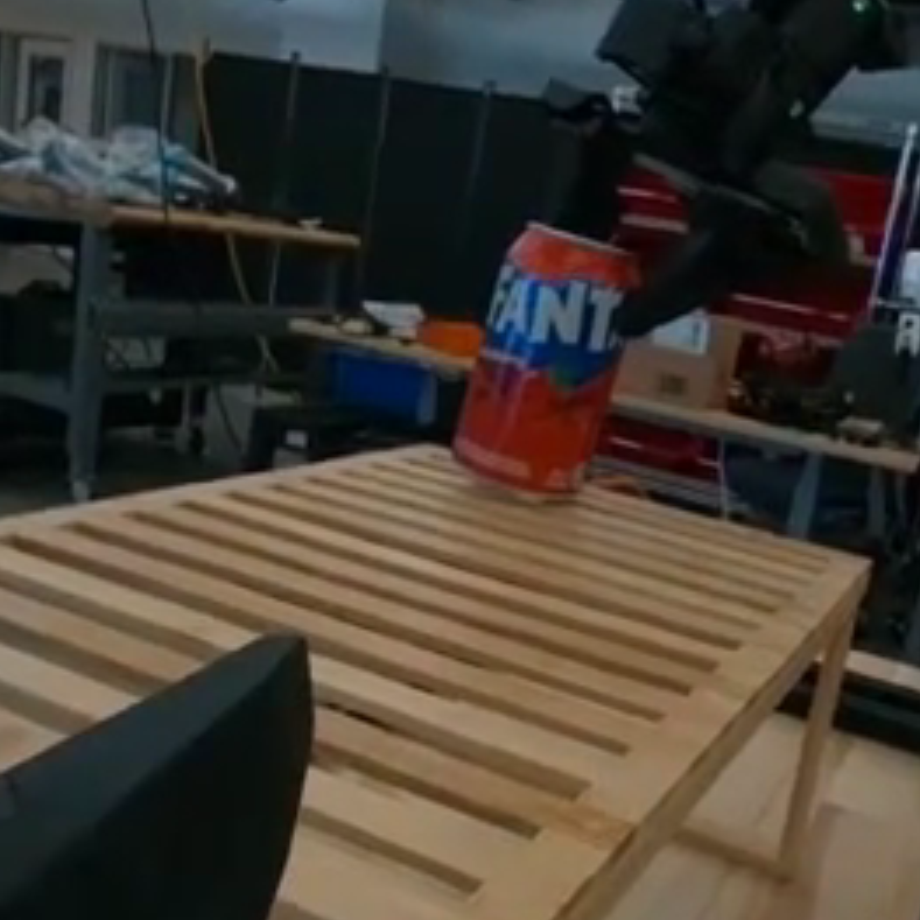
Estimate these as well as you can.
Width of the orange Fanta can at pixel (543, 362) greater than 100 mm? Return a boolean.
False
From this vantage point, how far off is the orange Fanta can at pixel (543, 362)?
I'd estimate 520 mm.
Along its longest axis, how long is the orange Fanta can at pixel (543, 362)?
It's about 120 mm long.
